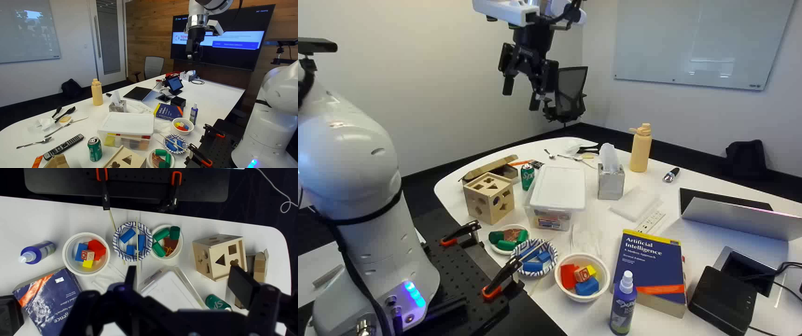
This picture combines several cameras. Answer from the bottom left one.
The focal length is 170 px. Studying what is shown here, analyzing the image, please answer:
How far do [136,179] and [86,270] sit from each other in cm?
34.8

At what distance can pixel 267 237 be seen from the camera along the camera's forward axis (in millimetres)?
846

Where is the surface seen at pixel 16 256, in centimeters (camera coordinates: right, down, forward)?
(-46.0, 1.2, 58.7)

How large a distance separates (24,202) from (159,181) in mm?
450

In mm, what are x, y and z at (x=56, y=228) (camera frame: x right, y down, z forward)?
(-330, -84, 603)

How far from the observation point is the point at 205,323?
8.6 cm

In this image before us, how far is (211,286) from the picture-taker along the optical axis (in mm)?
820

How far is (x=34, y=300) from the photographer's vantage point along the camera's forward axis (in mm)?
566

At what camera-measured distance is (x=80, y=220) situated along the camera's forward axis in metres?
0.62

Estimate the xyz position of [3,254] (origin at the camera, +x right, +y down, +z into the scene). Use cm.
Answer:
(-49.5, 0.6, 57.7)

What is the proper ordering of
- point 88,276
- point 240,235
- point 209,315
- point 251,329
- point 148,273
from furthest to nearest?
point 240,235 > point 148,273 > point 88,276 > point 209,315 > point 251,329

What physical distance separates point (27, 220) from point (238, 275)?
2.180 ft

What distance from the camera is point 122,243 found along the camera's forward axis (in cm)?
66.4

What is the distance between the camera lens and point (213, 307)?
74.8 cm

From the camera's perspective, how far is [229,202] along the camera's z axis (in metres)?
1.68

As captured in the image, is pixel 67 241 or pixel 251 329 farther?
pixel 67 241

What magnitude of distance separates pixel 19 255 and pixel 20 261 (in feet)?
0.71

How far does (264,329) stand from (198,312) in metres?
0.03

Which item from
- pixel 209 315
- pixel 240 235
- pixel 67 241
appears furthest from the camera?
pixel 240 235

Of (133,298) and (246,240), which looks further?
(246,240)

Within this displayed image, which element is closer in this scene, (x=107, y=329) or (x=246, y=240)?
(x=107, y=329)

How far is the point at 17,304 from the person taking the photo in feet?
1.88

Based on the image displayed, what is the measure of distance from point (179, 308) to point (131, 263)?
25.5 cm
